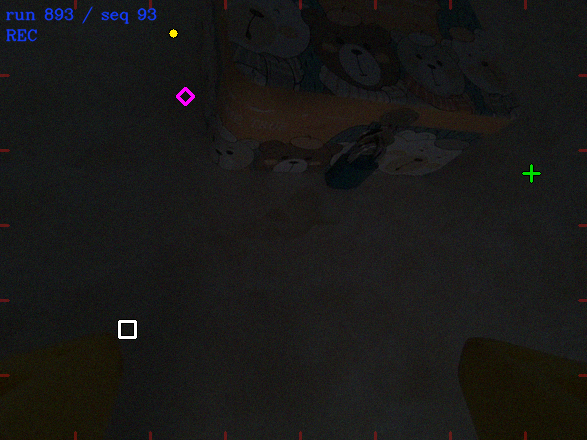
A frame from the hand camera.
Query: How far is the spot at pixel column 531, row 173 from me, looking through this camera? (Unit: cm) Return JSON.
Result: {"value_cm": 31.6}
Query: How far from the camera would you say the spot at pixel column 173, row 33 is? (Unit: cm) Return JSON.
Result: {"value_cm": 23.6}
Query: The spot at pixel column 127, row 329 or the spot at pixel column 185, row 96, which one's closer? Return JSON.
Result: {"value": "spot at pixel column 127, row 329"}
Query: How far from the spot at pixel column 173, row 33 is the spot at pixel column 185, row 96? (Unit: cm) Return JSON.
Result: {"value_cm": 5.2}
